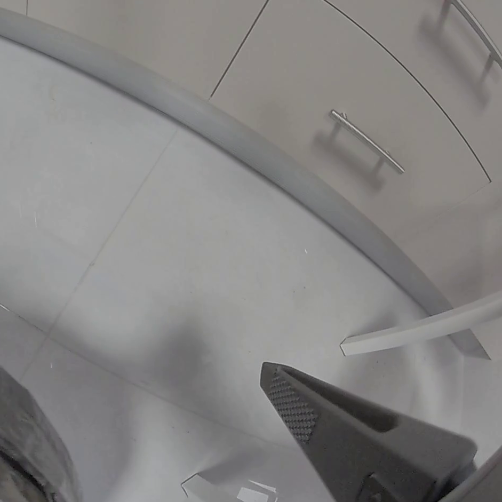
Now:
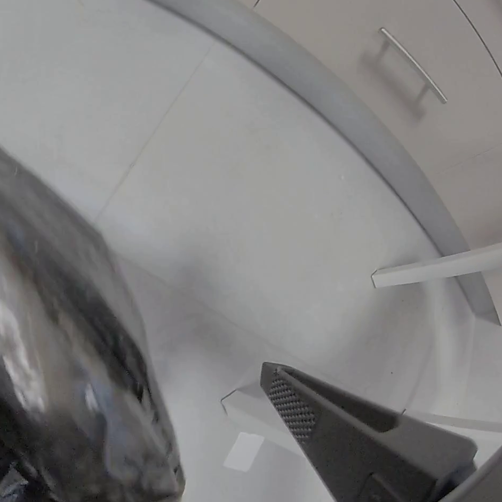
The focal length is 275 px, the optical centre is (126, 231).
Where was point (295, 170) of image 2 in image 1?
[256, 252]
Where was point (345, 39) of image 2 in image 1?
[298, 122]
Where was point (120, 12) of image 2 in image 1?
[87, 105]
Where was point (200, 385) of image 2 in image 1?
[161, 470]
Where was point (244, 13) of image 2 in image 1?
[202, 102]
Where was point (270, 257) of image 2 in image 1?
[230, 342]
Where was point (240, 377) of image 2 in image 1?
[199, 462]
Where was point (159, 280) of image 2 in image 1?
[118, 374]
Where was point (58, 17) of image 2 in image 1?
[29, 113]
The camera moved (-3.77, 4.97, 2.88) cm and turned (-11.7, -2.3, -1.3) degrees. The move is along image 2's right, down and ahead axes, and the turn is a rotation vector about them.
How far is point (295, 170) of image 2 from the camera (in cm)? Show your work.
Same point in image 1: (256, 252)
Lens distortion: too large to triangulate
Depth by eye: about 40.6 cm
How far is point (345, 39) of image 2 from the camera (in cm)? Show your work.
Same point in image 1: (298, 122)
Lens distortion: too large to triangulate
Depth by eye: about 28.6 cm
